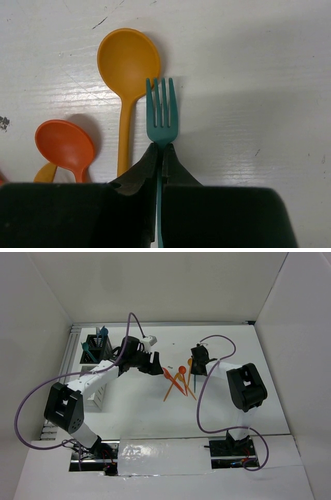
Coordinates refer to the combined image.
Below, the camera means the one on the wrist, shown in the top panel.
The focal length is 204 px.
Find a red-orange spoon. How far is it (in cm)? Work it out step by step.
Pixel: (65, 144)
Opposite edges: (39, 126), (91, 163)
Size in the image = sqrt((91 - 39)**2 + (163 - 126)**2) = 64 px
Real size ~ 4.4 cm
Distance = focal length * real size / size in the image = 204 * 4.4 / 64 = 14.0 cm
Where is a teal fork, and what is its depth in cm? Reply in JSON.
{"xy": [162, 111], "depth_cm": 14.3}
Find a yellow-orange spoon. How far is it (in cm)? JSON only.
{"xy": [128, 59], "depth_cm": 13.0}
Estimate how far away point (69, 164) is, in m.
0.15
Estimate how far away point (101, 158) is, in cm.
15.6
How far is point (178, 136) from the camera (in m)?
0.15
